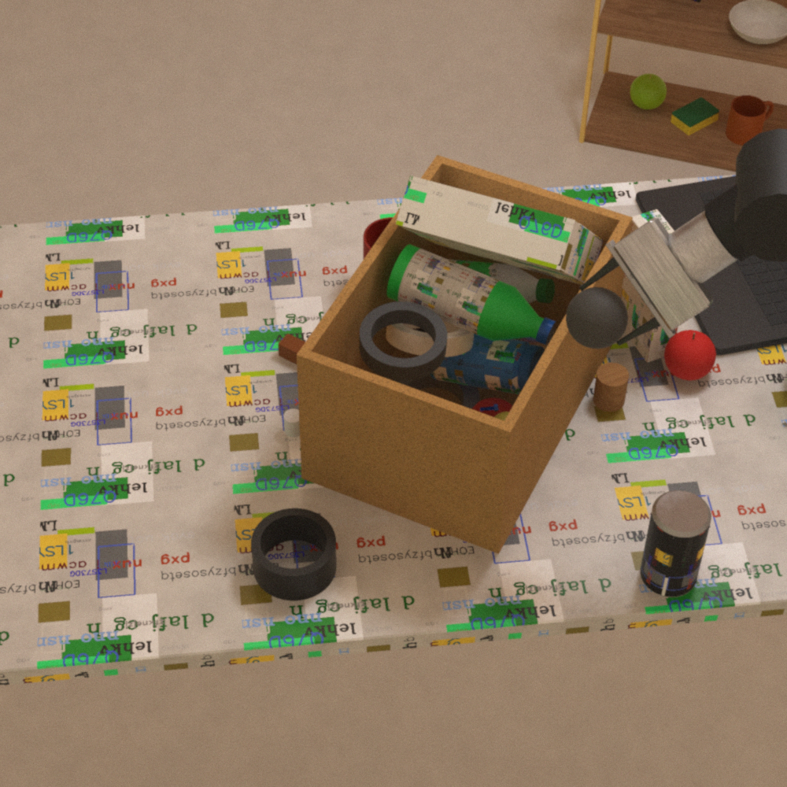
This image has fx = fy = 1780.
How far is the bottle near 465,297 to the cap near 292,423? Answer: That's roughly 0.3 meters.
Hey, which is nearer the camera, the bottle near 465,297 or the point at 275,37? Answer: The bottle near 465,297 is nearer.
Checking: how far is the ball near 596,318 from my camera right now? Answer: It's roughly 1.9 meters from the lens.
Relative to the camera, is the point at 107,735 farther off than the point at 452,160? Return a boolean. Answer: True
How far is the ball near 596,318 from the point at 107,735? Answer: Estimated: 1.4 meters.
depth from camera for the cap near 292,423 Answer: It's 2.2 meters away.
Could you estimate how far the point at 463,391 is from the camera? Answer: Roughly 2.2 meters.
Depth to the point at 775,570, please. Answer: Its depth is about 2.1 meters.
